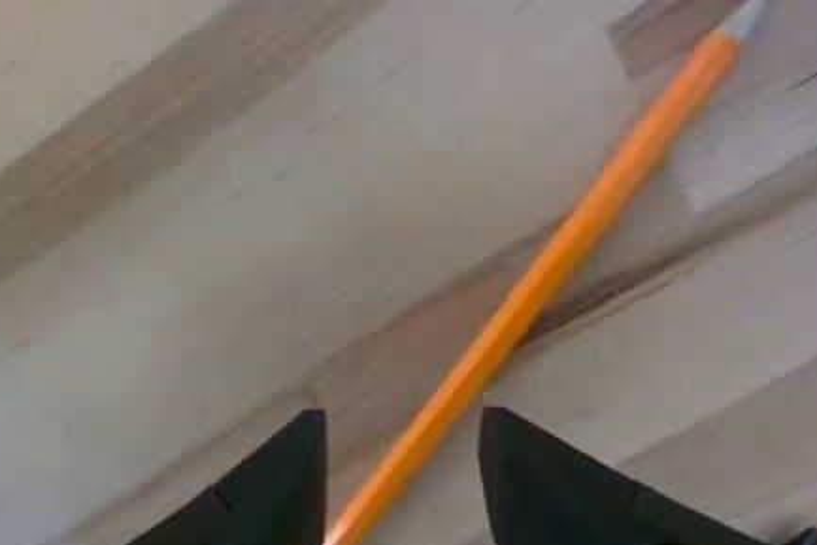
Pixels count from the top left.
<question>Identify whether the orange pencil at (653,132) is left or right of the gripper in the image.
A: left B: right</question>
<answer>B</answer>
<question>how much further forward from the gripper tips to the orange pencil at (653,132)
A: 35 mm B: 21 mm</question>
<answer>A</answer>
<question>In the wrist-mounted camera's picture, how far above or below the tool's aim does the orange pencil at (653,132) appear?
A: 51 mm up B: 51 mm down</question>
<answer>A</answer>
